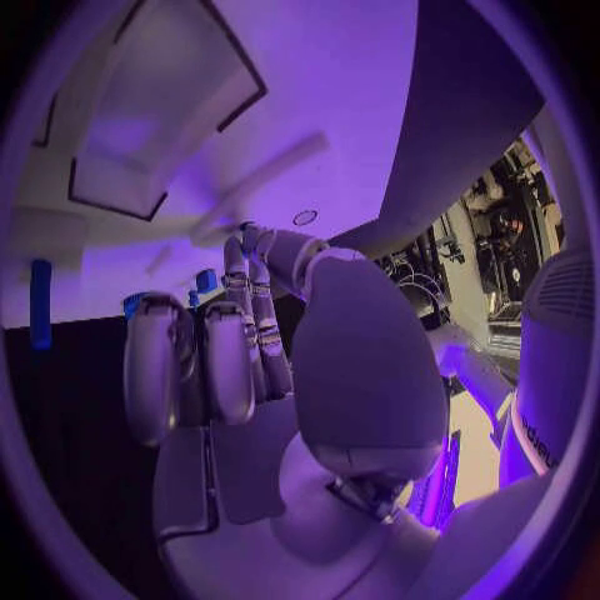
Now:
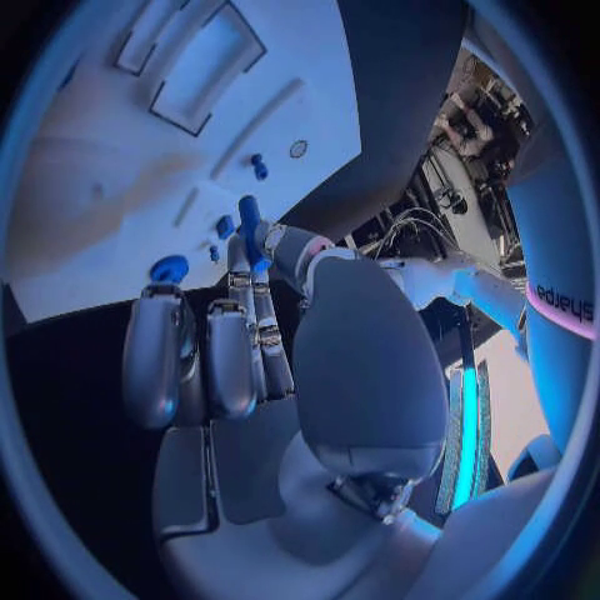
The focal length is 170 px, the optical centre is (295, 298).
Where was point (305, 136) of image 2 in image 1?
[317, 205]
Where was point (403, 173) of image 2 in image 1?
[414, 232]
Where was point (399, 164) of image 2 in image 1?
[413, 226]
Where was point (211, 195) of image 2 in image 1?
[191, 251]
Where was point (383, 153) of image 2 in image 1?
[400, 217]
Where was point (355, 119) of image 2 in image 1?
[382, 188]
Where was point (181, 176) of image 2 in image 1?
[150, 236]
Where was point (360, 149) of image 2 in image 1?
[377, 214]
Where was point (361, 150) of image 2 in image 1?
[378, 216]
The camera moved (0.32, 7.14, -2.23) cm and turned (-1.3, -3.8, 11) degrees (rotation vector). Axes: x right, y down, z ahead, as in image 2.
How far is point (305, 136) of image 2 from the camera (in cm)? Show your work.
In image 1: (317, 205)
Lens distortion: too large to triangulate
Estimated depth ≈ 15.4 cm
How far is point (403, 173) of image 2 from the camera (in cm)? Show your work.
In image 1: (414, 232)
Lens distortion: too large to triangulate
Estimated depth ≈ 35.8 cm
